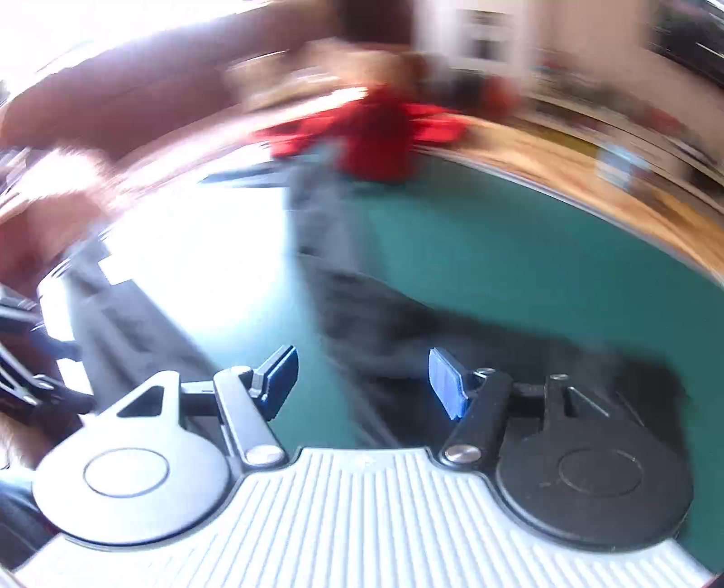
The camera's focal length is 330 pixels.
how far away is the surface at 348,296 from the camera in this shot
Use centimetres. 31.9
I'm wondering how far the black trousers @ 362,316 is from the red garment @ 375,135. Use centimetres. 29.4
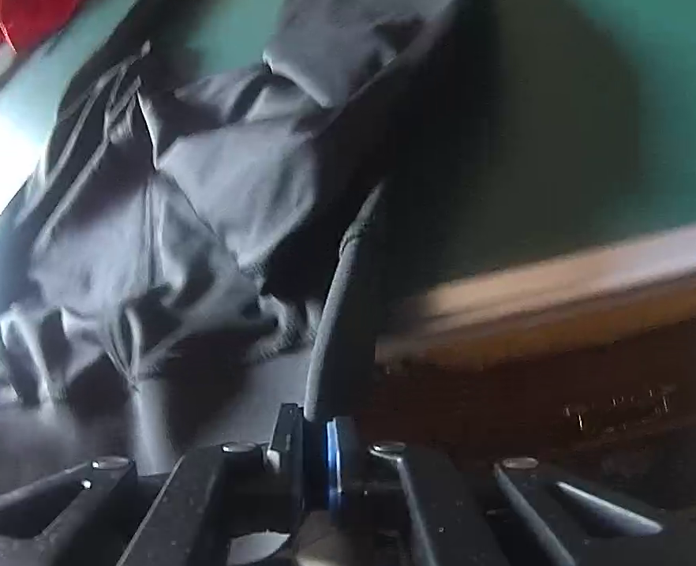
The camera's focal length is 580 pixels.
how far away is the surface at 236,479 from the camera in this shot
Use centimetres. 9.0
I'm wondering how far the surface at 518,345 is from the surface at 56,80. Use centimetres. 49.9
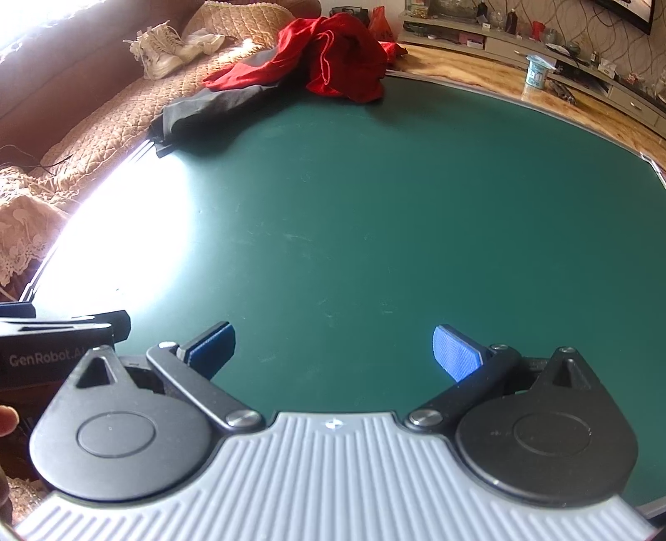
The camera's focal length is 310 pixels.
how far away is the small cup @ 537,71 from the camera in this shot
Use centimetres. 48.6
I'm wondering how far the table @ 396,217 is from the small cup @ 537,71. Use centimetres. 57.7
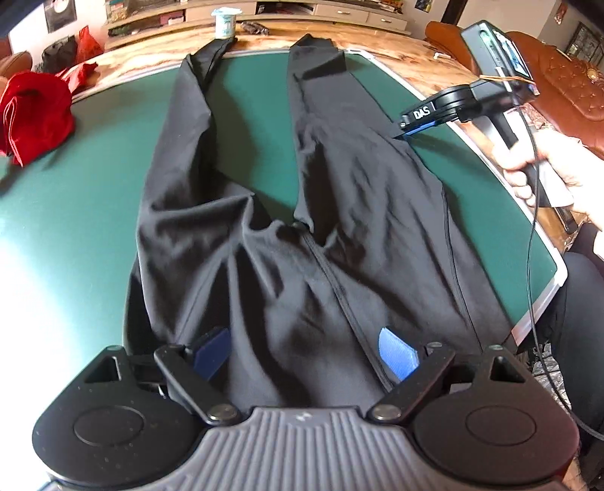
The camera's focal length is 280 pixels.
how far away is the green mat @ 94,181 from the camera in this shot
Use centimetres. 22.1
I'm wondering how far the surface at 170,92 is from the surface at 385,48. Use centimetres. 59.6
